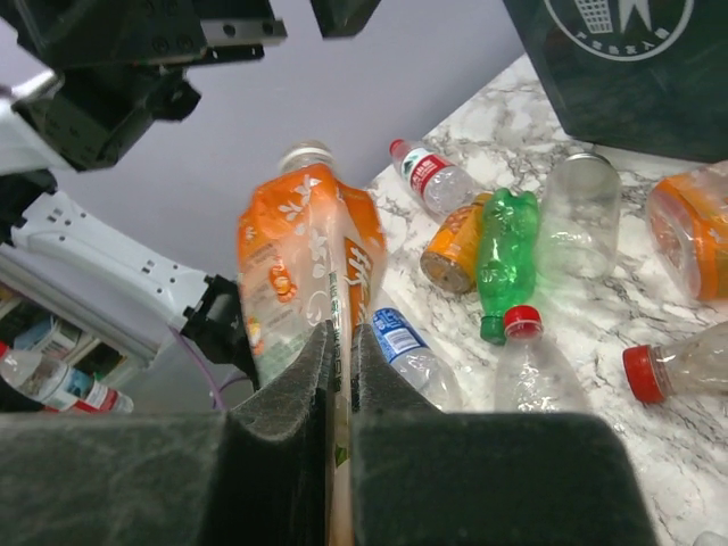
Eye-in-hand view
The spot at 468,131 sits 28.3 inches from the camera.
The spot at 514,278 sits 16.5 inches from the camera.
The spot at 90,122 sits 10.7 inches from the camera.
The spot at 217,221 sits 30.8 inches from the camera.
The spot at 340,185 sits 7.0 inches from the camera.
The spot at 604,208 sits 15.9 inches from the camera.
The spot at 597,24 has a depth from the camera of 15.1 inches.
